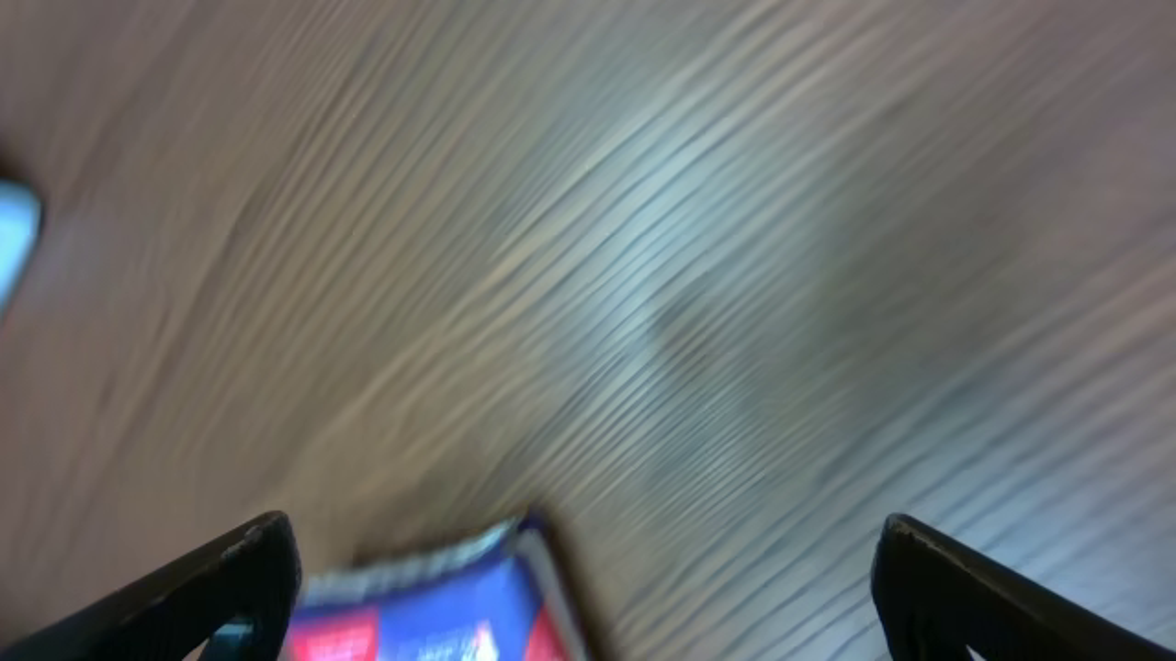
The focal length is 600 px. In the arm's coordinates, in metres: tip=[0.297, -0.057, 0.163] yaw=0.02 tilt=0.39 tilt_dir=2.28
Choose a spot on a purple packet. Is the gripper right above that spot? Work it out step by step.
Purple packet: at (463, 603)
Where the gripper would land: (685, 357)
Offset right in the picture ~ -0.084 m
Offset up in the picture ~ -0.099 m
Picture right, in the arm's axes = (cos(yaw), sin(yaw)) = (cos(0.02), sin(0.02)) = (1.000, 0.020)
Picture up, in the arm's axes = (-sin(yaw), cos(yaw)) = (-0.020, 1.000)
Move = offset right * picture right + offset up * picture up = -0.084 * (1.000, 0.020) + (-0.099) * (-0.020, 1.000) = (-0.082, -0.101) m
New position = tip + move = (0.297, -0.057) + (-0.082, -0.101) = (0.215, -0.158) m
Length of the move = sqrt((-0.082)**2 + (-0.101)**2) = 0.130 m
Lined up (within 0.02 m)? 0.130 >= 0.02, so no
